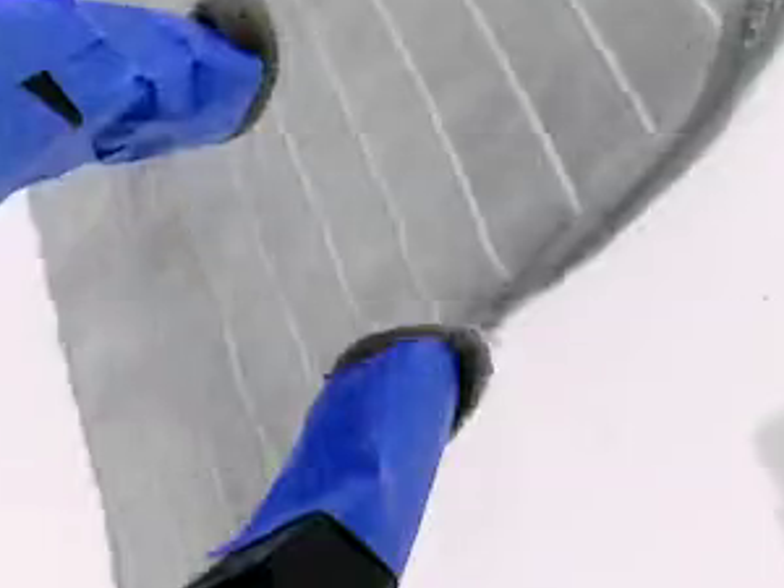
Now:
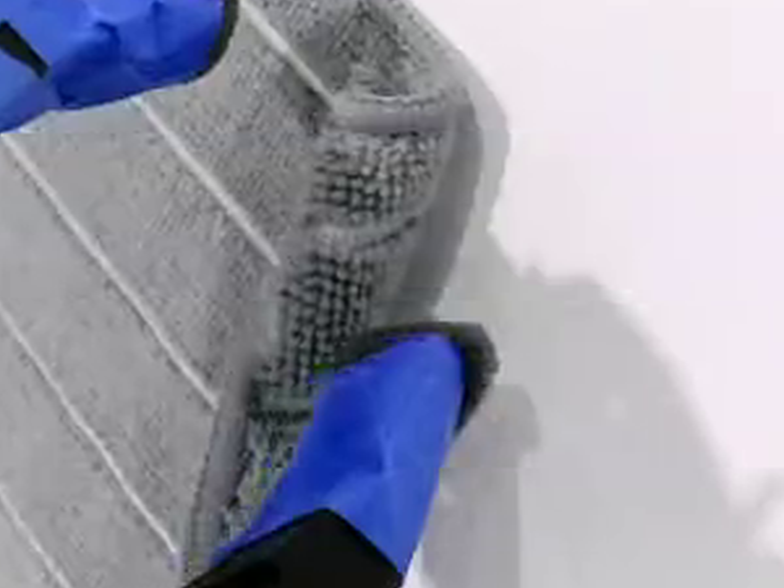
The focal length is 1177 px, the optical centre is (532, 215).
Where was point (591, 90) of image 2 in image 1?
out of view
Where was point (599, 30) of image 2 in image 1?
out of view
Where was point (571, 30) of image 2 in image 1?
out of view
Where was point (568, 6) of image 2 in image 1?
out of view
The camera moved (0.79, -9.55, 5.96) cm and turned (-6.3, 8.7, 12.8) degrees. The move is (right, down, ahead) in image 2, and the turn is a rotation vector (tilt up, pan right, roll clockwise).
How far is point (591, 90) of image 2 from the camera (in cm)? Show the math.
In image 1: out of view, so can't triangulate
Depth: about 13.8 cm
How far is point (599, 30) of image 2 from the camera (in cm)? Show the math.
In image 1: out of view, so can't triangulate
Depth: about 13.6 cm
